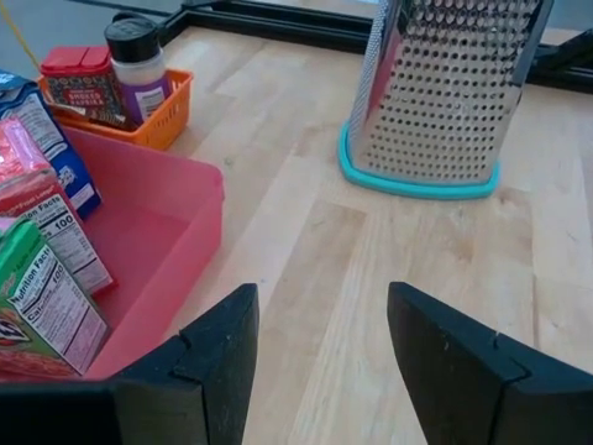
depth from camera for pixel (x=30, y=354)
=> 22.1 centimetres.
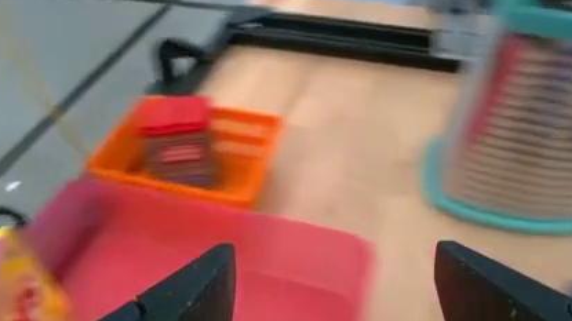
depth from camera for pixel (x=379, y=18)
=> 66.3 centimetres.
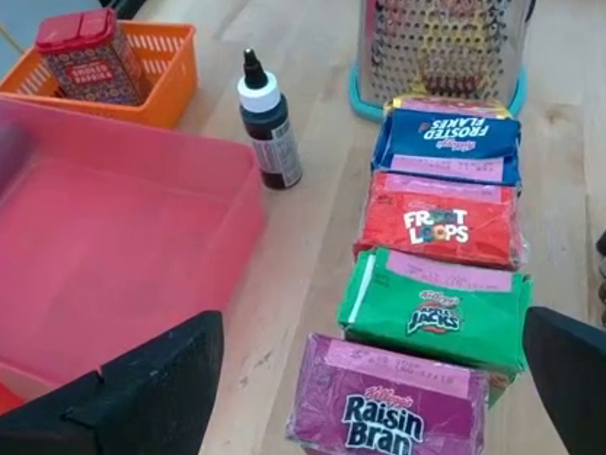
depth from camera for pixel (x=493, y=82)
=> 36.9 centimetres.
